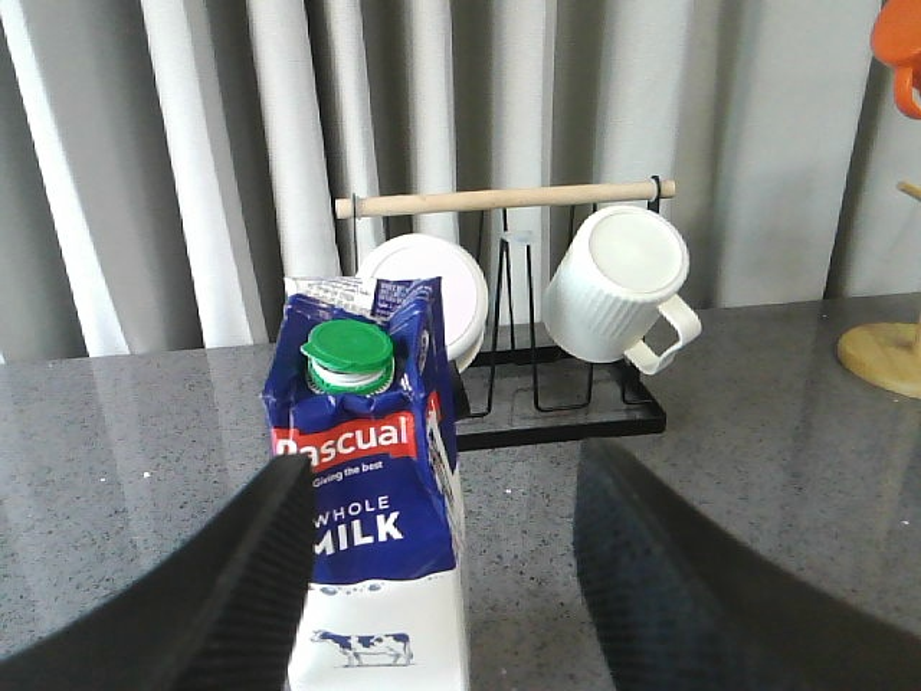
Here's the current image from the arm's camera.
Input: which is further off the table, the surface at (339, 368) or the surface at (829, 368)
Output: the surface at (339, 368)
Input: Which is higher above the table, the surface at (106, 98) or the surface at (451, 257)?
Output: the surface at (106, 98)
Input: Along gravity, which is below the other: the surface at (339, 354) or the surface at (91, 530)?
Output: the surface at (91, 530)
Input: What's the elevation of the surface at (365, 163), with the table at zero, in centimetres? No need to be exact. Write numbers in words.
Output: seventeen centimetres
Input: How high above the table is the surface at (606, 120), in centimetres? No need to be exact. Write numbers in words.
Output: nineteen centimetres
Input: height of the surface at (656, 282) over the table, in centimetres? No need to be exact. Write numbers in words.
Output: thirteen centimetres
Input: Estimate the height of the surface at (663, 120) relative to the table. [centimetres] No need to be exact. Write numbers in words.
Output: nineteen centimetres
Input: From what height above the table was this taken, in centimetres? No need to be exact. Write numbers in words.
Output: thirty centimetres
